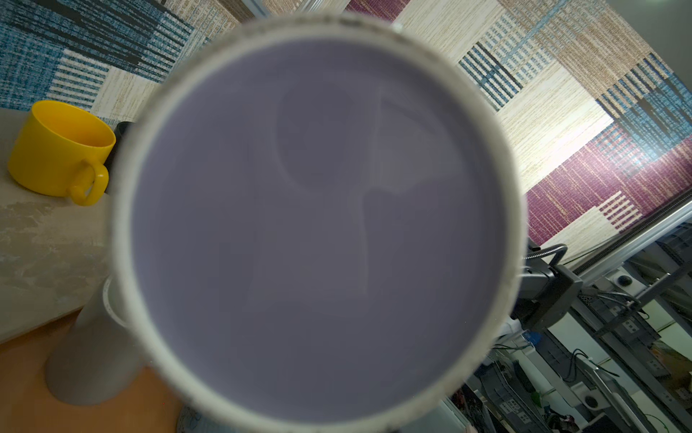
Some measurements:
Estimate the camera's range to the surface at column 492, row 36. (in millimeters) Number only. Answer: 602
Between the surface at column 468, row 16 and the surface at column 498, row 399, which is further from where the shot was taken? Answer: surface at column 498, row 399
Guess how far the surface at column 541, row 15 is from the lens. (in millimeters) Number only. Answer: 574
For this image, determine the depth of the surface at column 63, row 68. (in millimeters) Number only. Answer: 418
What's the spatial distance between the surface at column 541, row 15 and the surface at column 492, row 36 (millimeters)? Number only. Answer: 106
what depth is the surface at column 72, row 200 at
(in millimeters) Number only. Answer: 335
